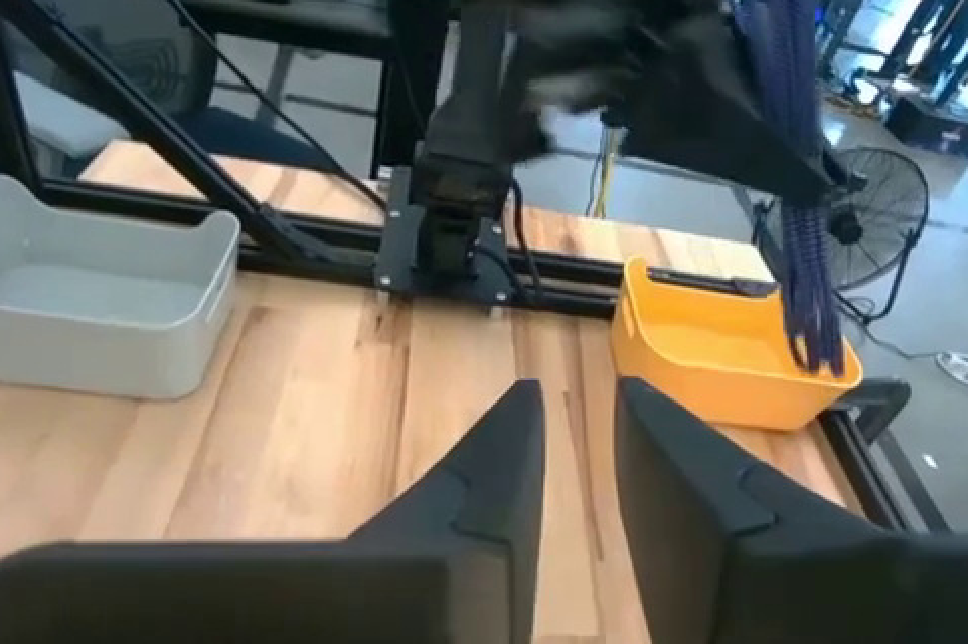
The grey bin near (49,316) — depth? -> Depth: 39.6 cm.
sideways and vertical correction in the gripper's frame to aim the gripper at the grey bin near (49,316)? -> Move the gripper 29.9 cm left and 9.7 cm down.
